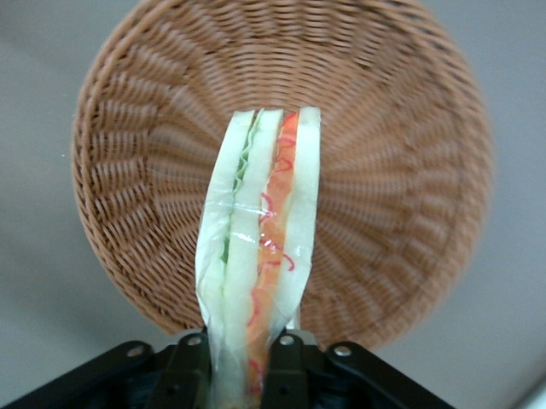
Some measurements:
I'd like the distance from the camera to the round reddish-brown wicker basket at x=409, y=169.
The depth of the round reddish-brown wicker basket at x=409, y=169 is 25.6 centimeters.

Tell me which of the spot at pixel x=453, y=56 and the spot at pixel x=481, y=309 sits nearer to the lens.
Of the spot at pixel x=453, y=56 and the spot at pixel x=481, y=309, the camera is closer to the spot at pixel x=453, y=56.

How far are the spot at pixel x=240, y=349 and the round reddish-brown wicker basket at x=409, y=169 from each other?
The actual distance between the spot at pixel x=240, y=349 and the round reddish-brown wicker basket at x=409, y=169 is close to 19.8 centimeters.

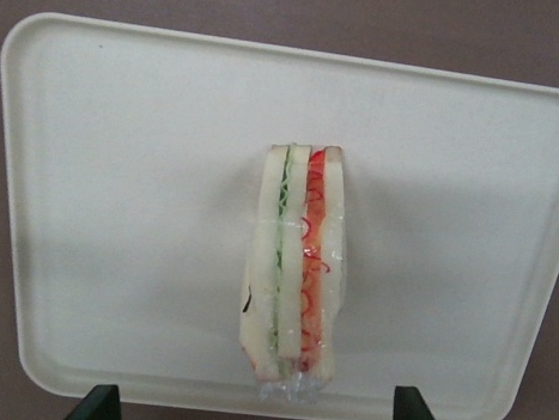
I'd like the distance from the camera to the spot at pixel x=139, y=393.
The depth of the spot at pixel x=139, y=393 is 35.6 centimeters.

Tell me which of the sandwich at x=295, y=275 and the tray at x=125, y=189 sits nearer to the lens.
Of the sandwich at x=295, y=275 and the tray at x=125, y=189, the camera is closer to the sandwich.

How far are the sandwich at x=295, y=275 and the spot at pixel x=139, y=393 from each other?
The actual distance between the sandwich at x=295, y=275 and the spot at pixel x=139, y=393 is close to 19.6 centimeters.

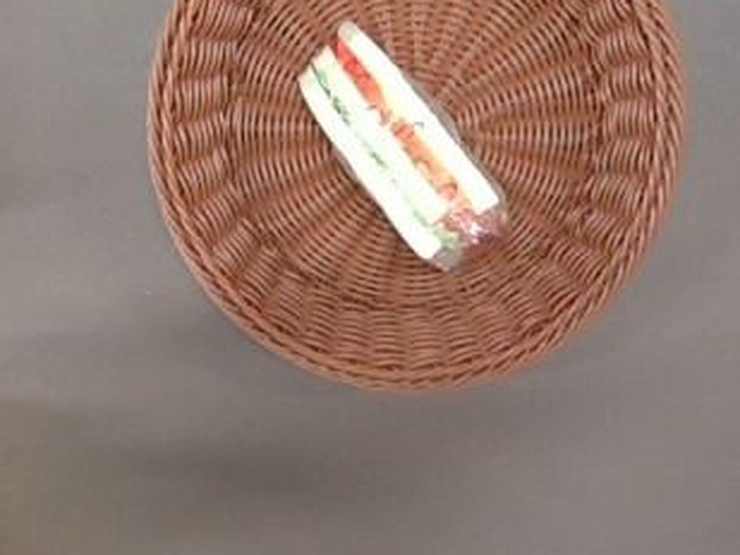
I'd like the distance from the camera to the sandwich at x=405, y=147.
The depth of the sandwich at x=405, y=147 is 48.0 centimeters.

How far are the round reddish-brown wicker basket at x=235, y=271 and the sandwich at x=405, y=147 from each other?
The actual distance between the round reddish-brown wicker basket at x=235, y=271 and the sandwich at x=405, y=147 is close to 13.6 centimeters.

